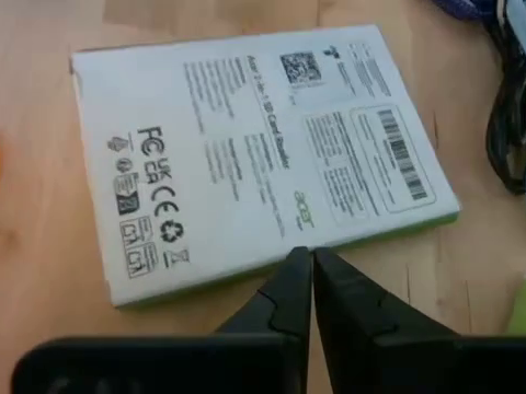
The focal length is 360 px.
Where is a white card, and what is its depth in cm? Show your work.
Location: (260, 164)
Endpoints: (89, 182), (408, 96)
Size in the image = √((408 - 89)² + (182 - 96)²) = 330 px
Actual size ≈ 11.3 cm
Distance from the camera = focal length · actual size / size in the image = 360 · 11.3 / 330 = 12.3 cm
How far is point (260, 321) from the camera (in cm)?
6.2
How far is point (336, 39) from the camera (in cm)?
13.7
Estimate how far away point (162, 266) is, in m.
0.100
